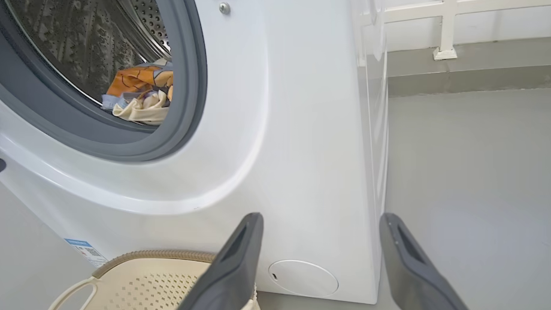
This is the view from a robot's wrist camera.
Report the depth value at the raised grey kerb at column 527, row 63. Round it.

75 centimeters.

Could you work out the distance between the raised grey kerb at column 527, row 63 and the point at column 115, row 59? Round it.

102 centimeters.

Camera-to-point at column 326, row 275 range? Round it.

38 centimeters.

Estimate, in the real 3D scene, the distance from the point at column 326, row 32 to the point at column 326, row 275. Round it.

30 centimeters.

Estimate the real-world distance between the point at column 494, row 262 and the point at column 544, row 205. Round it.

17 centimeters.

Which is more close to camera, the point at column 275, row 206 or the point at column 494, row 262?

The point at column 275, row 206.

